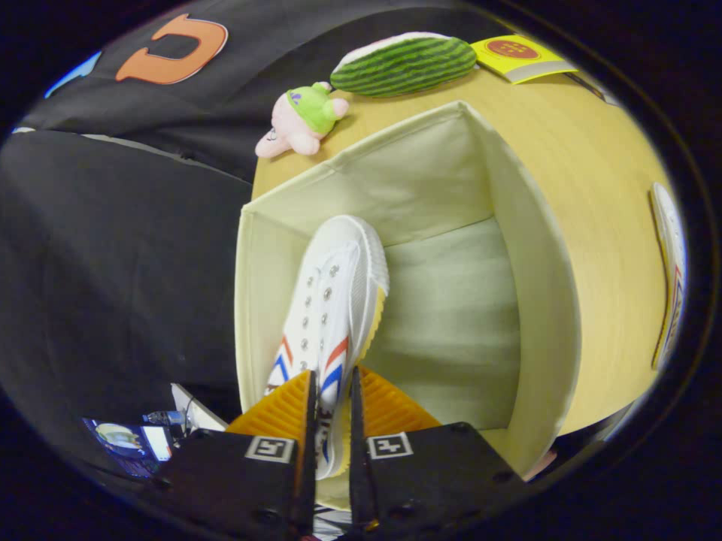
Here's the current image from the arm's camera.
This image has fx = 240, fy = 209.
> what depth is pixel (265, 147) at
452 millimeters
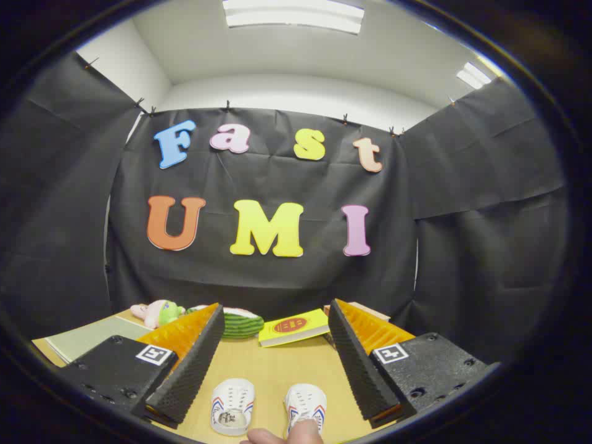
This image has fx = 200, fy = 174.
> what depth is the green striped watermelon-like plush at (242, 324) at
600 millimeters
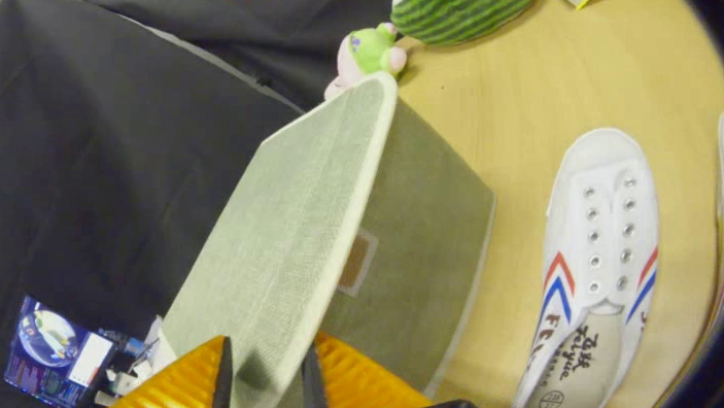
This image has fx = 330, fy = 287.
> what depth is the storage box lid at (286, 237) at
188 millimeters
